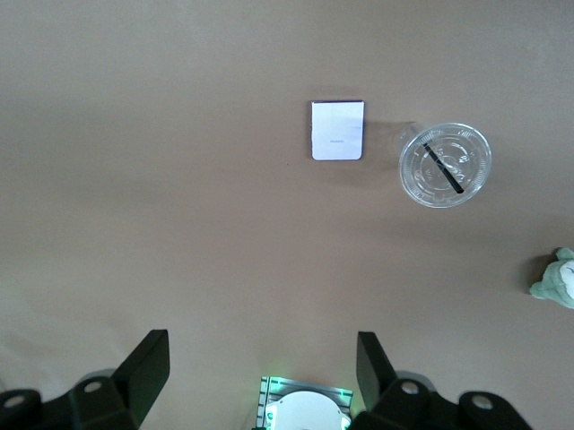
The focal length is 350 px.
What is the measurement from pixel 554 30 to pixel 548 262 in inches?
13.82

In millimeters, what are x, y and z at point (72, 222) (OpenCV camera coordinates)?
(-402, 12, 638)

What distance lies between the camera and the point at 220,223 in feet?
1.99

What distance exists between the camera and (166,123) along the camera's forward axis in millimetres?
545

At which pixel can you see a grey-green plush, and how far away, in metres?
(558, 279), 0.525 metres

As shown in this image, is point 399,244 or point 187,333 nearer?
point 399,244

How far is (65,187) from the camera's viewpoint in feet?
2.00

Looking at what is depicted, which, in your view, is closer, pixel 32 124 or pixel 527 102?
pixel 527 102

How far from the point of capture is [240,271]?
64.1cm

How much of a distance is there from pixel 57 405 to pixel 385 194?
51.1cm

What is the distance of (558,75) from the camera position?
463 millimetres

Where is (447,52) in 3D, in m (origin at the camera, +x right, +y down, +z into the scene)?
(0.215, -0.223, 0.466)

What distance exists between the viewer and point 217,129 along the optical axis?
21.30 inches

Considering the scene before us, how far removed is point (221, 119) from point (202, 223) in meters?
0.18

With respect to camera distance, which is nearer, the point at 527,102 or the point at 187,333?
the point at 527,102

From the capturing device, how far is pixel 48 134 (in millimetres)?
573

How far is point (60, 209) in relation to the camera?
0.63m

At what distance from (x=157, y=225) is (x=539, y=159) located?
0.62 metres
